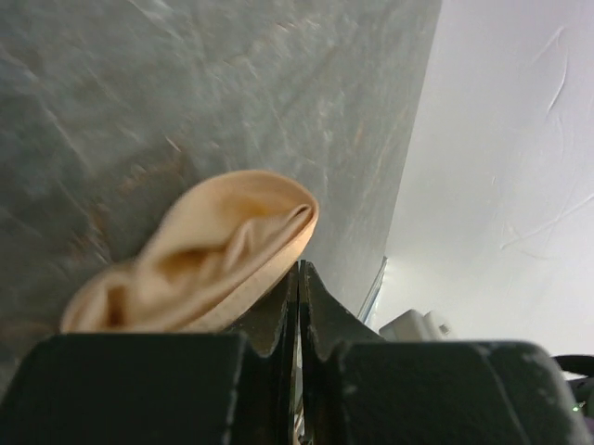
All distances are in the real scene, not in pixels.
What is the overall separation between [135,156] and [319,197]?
0.15m

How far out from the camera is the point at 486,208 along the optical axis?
0.58 meters

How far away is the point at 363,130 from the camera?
285 millimetres

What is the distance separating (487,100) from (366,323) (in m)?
0.45

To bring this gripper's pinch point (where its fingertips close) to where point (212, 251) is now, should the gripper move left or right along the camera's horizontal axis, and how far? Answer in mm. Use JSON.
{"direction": "left", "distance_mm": 29}

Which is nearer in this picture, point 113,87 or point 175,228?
point 113,87

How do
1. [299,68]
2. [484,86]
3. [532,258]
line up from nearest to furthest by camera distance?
[299,68]
[484,86]
[532,258]

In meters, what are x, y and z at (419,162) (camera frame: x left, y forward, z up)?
(-0.187, 0.583, 0.099)

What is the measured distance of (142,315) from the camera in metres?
0.10

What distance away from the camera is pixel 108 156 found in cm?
8.7

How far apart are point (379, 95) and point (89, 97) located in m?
0.26

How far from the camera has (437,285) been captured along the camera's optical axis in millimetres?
722

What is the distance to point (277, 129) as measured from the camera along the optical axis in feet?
0.52

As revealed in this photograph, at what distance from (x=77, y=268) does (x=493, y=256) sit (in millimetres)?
667

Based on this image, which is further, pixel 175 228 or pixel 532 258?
pixel 532 258

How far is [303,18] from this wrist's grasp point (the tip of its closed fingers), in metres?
0.10

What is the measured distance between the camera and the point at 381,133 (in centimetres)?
34.8

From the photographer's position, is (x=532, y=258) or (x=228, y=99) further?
(x=532, y=258)

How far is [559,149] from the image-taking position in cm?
49.2

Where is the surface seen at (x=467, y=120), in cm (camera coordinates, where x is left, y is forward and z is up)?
(-23.6, 51.8, 14.8)

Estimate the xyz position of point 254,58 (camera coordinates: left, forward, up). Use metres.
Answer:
(0.017, 0.128, 0.059)

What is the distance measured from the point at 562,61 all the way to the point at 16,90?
1.807ft

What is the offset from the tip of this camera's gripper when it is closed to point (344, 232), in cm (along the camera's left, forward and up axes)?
(-4.0, 18.5, 1.1)

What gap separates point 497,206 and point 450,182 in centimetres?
8.2

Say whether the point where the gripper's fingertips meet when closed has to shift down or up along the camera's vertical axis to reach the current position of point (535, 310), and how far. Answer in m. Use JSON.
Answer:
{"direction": "down", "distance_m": 0.138}

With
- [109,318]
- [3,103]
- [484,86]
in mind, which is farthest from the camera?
[484,86]

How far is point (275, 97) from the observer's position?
14.8 centimetres
